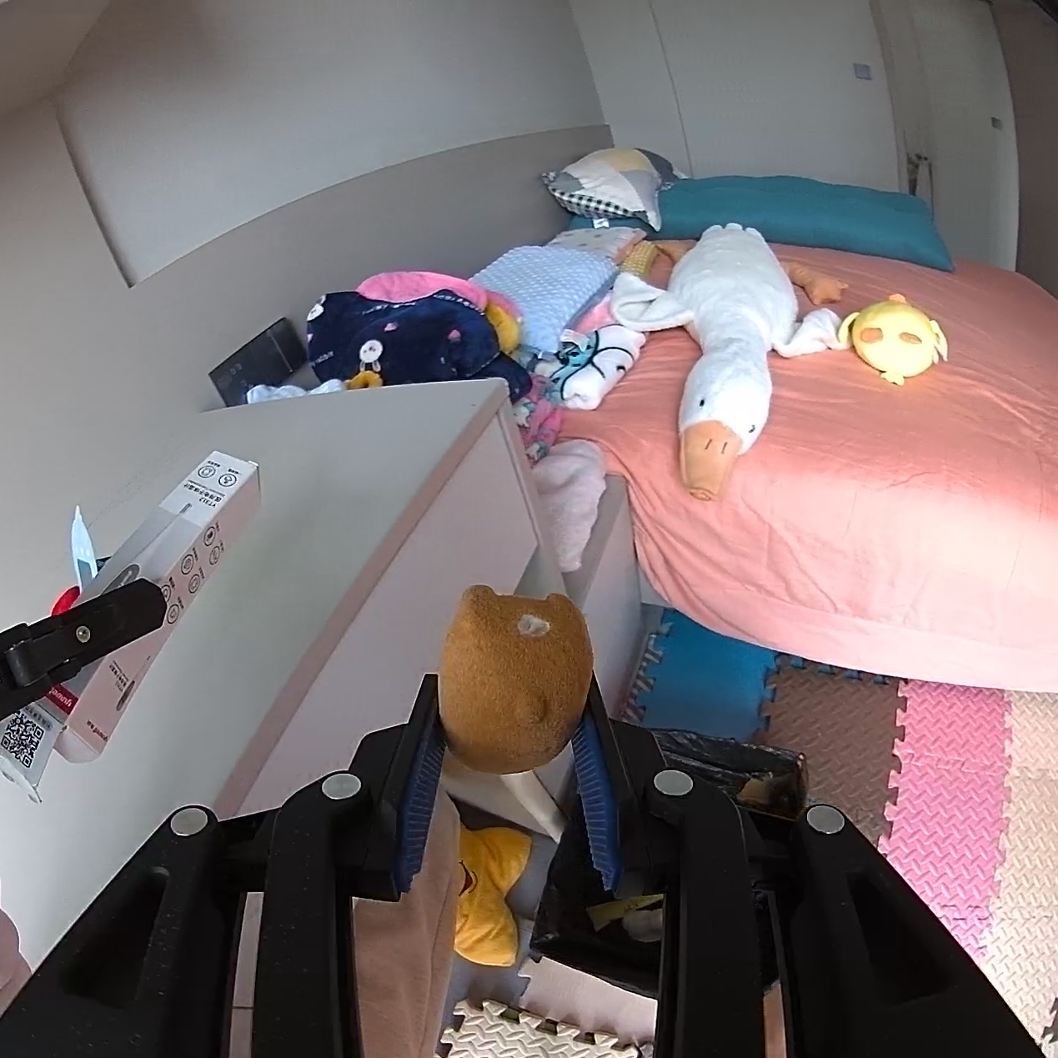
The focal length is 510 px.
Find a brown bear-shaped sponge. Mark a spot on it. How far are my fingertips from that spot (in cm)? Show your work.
Where the fingertips would meet: pixel (513, 701), depth ≈ 12.9 cm
Brown bear-shaped sponge: pixel (515, 668), depth ≈ 10.0 cm
Ahead = object depth − fingertip depth = 10.0 − 12.9 = -2.9 cm
Right of the fingertips ≈ 0.0 cm
Down from the fingertips ≈ -1.5 cm
Total distance = √(ahead² + right² + down²) = √((-2.9)² + 0.0² + (-1.5)²) = 3.3 cm
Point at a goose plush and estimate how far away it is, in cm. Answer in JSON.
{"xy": [728, 291], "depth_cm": 78.5}
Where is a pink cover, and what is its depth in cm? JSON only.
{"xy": [936, 517], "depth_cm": 54.5}
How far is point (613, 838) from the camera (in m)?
0.071
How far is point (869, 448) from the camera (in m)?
0.611
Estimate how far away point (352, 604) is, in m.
0.277
